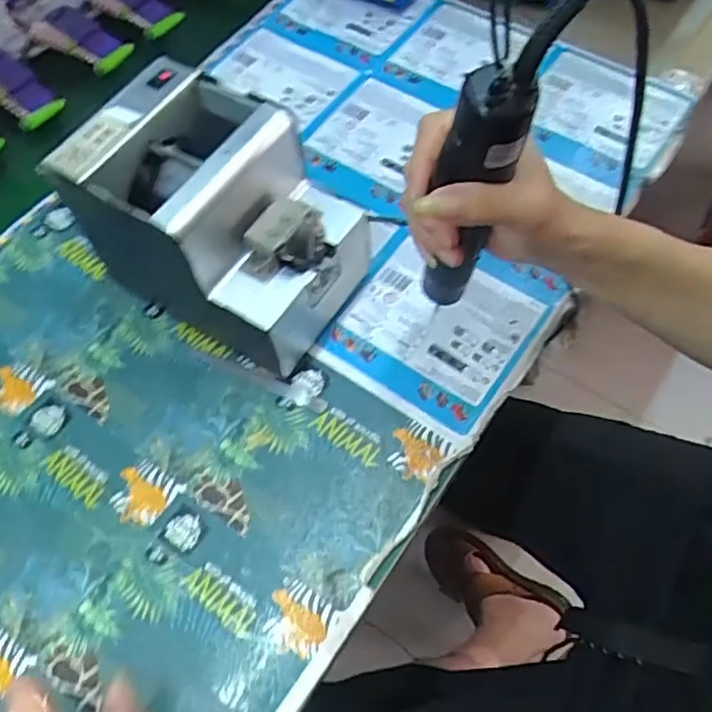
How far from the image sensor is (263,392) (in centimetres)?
50.0

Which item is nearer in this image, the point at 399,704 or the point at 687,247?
the point at 687,247

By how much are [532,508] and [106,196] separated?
44.8 cm

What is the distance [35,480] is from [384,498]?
10.16 inches

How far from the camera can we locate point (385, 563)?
1.431ft

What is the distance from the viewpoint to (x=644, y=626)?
0.512 meters

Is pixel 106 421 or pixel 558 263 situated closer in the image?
pixel 558 263

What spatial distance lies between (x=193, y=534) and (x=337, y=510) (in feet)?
0.336

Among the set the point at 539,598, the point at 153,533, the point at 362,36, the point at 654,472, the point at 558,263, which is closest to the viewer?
the point at 558,263

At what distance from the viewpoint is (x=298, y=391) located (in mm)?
497

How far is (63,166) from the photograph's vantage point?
437 millimetres

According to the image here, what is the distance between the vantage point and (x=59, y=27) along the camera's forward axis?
68.8 centimetres

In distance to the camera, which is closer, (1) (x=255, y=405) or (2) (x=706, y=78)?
(1) (x=255, y=405)

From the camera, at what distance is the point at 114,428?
0.497 m

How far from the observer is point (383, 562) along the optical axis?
0.436 meters

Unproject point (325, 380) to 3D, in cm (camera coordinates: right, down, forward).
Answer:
(-2.4, 1.9, 50.3)

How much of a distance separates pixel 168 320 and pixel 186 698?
0.926 ft

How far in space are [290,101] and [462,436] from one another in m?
0.395

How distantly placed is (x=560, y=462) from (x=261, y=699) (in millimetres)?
359

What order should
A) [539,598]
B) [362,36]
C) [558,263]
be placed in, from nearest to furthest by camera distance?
[558,263], [362,36], [539,598]

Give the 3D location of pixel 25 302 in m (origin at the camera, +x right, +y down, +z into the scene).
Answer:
(-0.286, -0.046, 0.559)

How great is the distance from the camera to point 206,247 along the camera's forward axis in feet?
1.475

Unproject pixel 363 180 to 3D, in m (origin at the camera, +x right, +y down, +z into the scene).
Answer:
(0.007, -0.160, 0.592)
